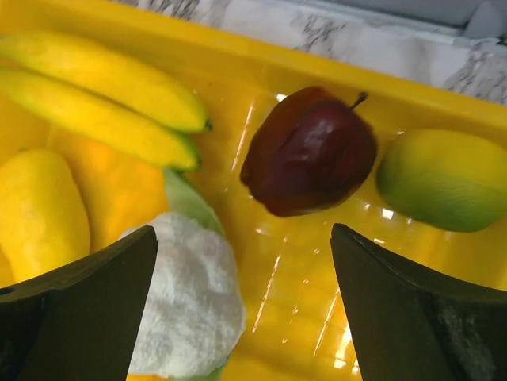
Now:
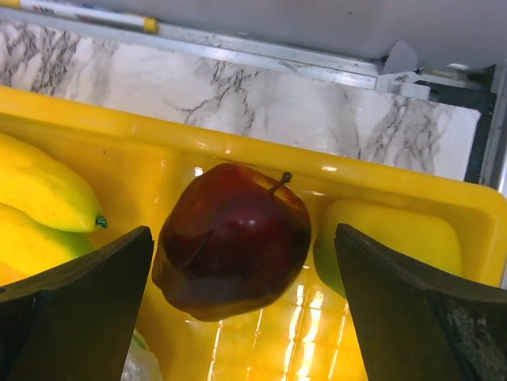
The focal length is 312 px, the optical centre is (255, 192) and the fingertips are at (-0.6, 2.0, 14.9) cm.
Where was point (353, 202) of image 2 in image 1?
[419, 129]
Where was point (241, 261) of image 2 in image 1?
[319, 154]
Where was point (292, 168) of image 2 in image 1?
[369, 91]
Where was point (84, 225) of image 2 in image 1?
[197, 124]
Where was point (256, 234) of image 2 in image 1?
[333, 133]
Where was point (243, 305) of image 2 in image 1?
[314, 197]
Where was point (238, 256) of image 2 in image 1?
[317, 149]
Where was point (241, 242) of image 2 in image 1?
[320, 138]
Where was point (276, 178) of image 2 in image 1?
[353, 102]
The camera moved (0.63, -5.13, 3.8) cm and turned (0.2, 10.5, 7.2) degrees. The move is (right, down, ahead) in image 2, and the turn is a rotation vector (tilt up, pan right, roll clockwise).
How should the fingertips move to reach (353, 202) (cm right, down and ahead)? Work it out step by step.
In image 1: (419, 129)
Lens distortion: small
With the camera's turn undone = (419, 129) rotated by (-0.2, -10.5, -7.2) degrees = (344, 119)
Shift in y = 119 - 202 = -83 px
Pixels from centre = 119 - 192 = -73 px
Depth = (focal length * move down - pixels from centre * move ahead) / shift = (312 * (-5.13) - (-73) * 3.8) / (-83) = (-1600.56 - (-277.4)) / (-83) = -1323.16 / (-83) = 15.9 cm
Right of the camera = (x - centre x) * depth / focal length = (353 - 255) * 15.9 / 312 = 5.0 cm
Down from the camera = (y - centre y) * depth / focal length = (202 - 192) * 15.9 / 312 = 0.5 cm
From the fingertips = (right, down, depth) - fingertips = (5.0, 0.5, 15.9) - (-0.6, 2.0, 14.9) = (5.6, -1.5, 1.0) cm
Between the fingers? no
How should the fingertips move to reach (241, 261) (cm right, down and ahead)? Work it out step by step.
In image 1: (319, 154)
Lens distortion: small
With the camera's turn undone = (319, 154) rotated by (-0.2, -10.5, -7.2) degrees = (256, 152)
Shift in y = 152 - 261 = -109 px
Pixels from centre = 152 - 192 = -40 px
Depth = (focal length * move down - pixels from centre * move ahead) / shift = (312 * (-5.13) - (-40) * 3.8) / (-109) = (-1600.56 - (-152)) / (-109) = -1448.56 / (-109) = 13.3 cm
Right of the camera = (x - centre x) * depth / focal length = (241 - 255) * 13.3 / 312 = -0.6 cm
Down from the camera = (y - centre y) * depth / focal length = (261 - 192) * 13.3 / 312 = 2.9 cm
From the fingertips = (right, down, depth) - fingertips = (-0.6, 2.9, 13.3) - (-0.6, 2.0, 14.9) = (0.0, 0.9, -1.6) cm
Between the fingers? yes
